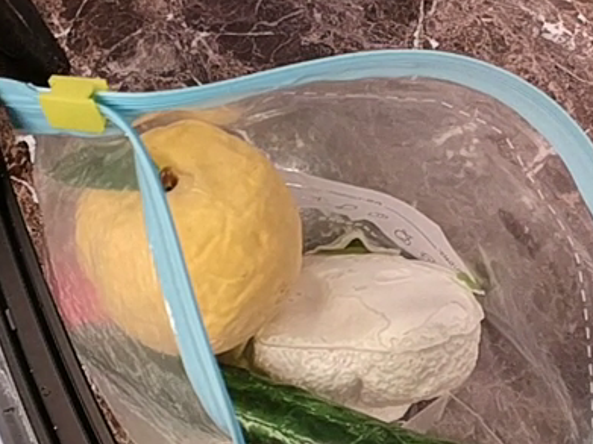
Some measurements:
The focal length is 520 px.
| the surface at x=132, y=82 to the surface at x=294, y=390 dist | 33.2 centimeters |
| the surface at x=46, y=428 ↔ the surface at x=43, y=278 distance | 11.5 centimeters |
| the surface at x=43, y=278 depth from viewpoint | 36.3 centimeters |
